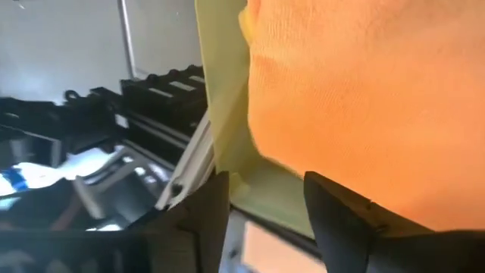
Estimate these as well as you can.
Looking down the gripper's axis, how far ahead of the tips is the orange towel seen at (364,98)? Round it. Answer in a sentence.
The forward distance from the fingertips along the approach axis to the orange towel seen at (364,98) is 0.07 m.
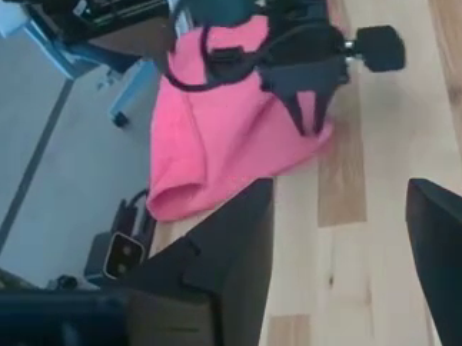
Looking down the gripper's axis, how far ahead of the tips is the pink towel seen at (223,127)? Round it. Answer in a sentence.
The forward distance from the fingertips along the approach axis to the pink towel seen at (223,127) is 0.40 m.
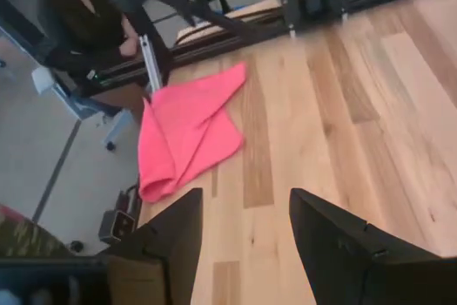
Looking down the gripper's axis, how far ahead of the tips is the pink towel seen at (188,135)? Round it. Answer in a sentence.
The forward distance from the fingertips along the approach axis to the pink towel seen at (188,135) is 0.42 m.
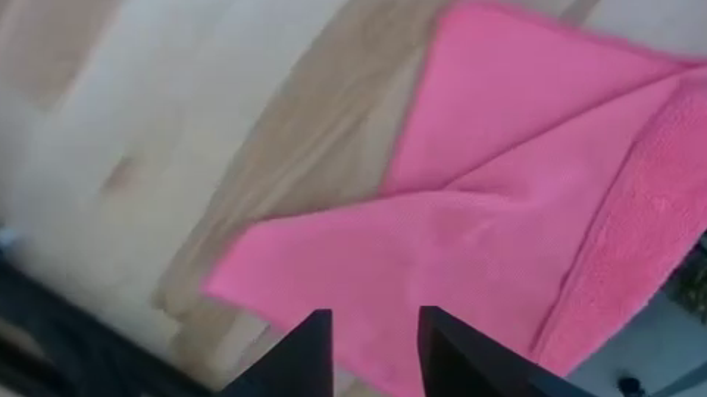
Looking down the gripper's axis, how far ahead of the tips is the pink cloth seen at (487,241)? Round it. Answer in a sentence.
The forward distance from the fingertips along the approach axis to the pink cloth seen at (487,241) is 0.18 m.
